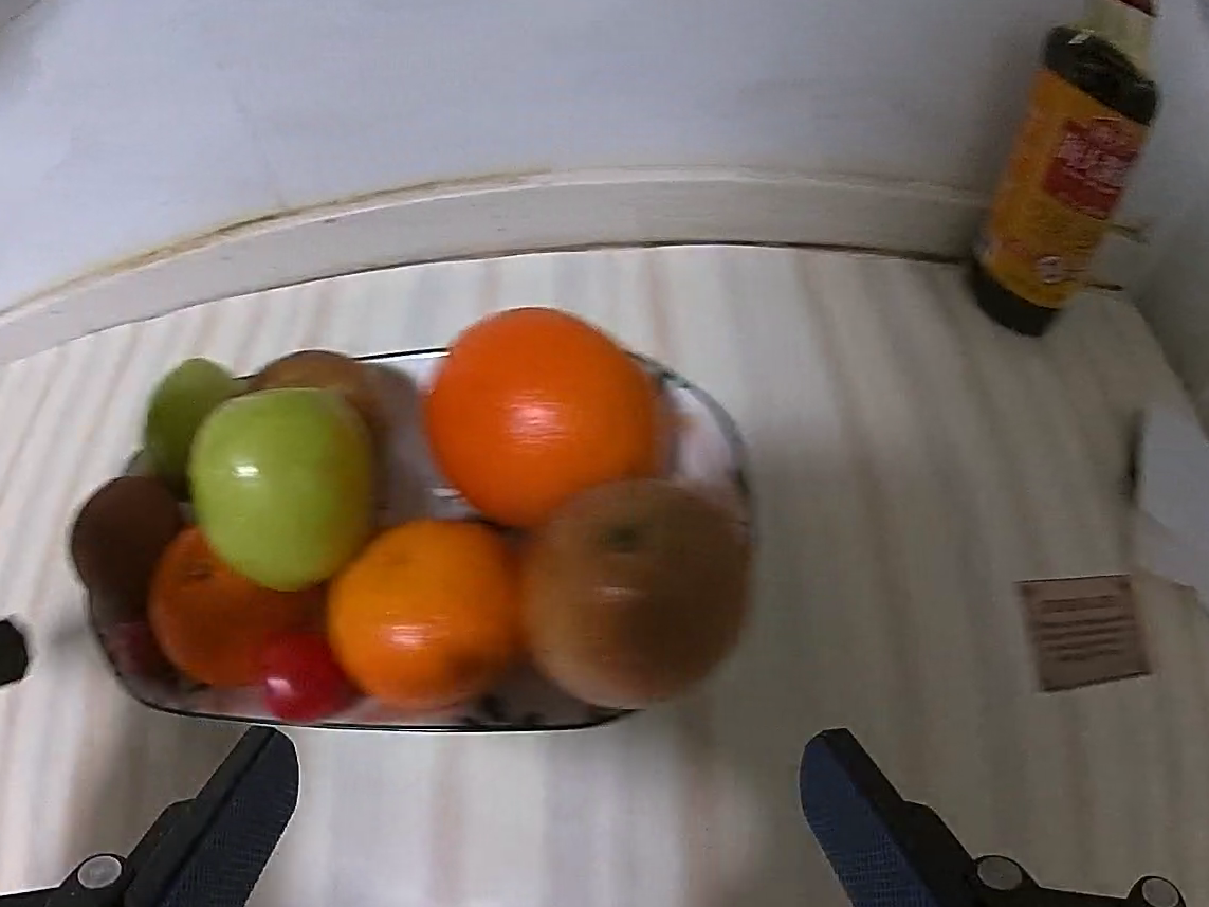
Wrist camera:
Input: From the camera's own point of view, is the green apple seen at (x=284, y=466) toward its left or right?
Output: Left
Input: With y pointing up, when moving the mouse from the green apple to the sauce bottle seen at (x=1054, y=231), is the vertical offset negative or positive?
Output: Positive
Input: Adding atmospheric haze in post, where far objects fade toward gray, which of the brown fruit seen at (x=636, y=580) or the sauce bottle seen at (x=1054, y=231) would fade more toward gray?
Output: The sauce bottle
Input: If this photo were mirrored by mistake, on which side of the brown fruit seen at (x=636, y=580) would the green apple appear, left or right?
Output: Right
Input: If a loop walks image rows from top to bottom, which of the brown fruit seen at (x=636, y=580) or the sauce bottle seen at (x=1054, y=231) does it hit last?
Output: The brown fruit
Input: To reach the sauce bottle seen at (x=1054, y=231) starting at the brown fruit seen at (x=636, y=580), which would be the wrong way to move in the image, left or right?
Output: Left
